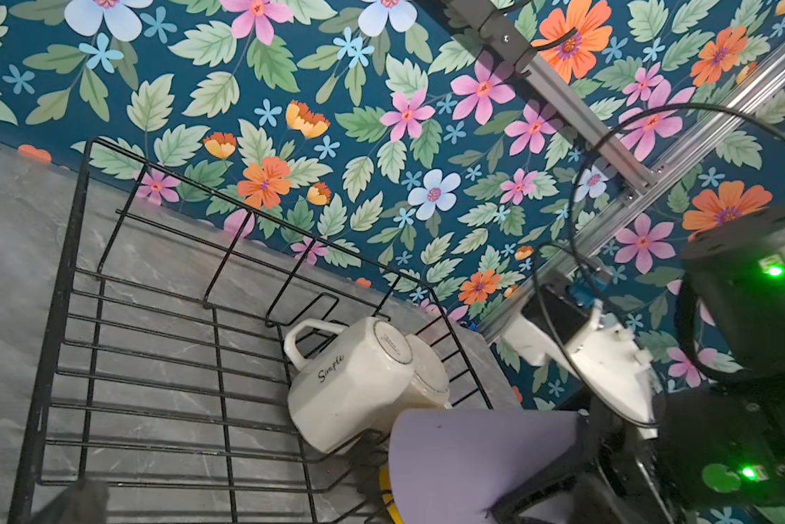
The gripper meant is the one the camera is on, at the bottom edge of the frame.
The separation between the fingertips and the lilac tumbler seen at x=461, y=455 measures 251 mm.
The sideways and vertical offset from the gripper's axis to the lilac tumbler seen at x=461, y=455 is 85 mm to the right and 175 mm down.
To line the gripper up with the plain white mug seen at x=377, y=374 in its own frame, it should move 36 mm to the right and 190 mm down.
